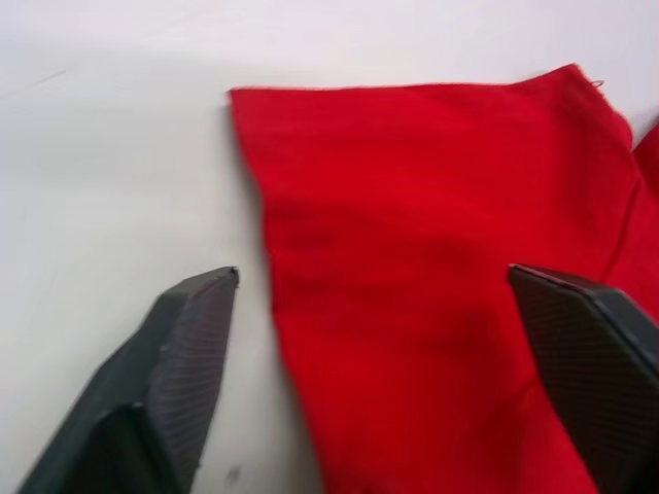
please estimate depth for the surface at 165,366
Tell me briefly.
That's 6.0 centimetres.
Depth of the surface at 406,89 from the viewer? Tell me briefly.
13.4 centimetres or so.
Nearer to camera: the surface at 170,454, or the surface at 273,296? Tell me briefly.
It looks like the surface at 170,454 is nearer.
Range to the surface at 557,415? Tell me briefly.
Looks like 7.7 centimetres.
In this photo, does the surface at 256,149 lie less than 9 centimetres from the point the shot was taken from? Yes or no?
no
